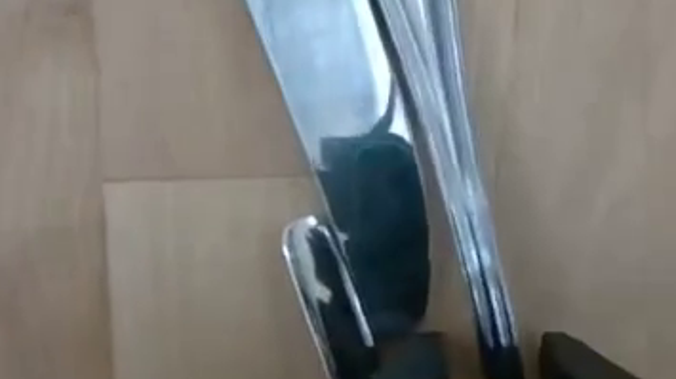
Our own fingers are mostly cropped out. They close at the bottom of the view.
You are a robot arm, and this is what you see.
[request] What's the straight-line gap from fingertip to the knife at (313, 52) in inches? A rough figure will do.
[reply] 2 in.
